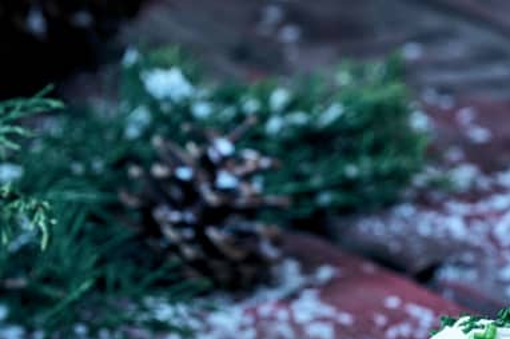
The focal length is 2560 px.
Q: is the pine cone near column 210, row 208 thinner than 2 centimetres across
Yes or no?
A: No
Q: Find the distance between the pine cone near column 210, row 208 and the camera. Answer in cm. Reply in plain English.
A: Maybe 84.2 centimetres.
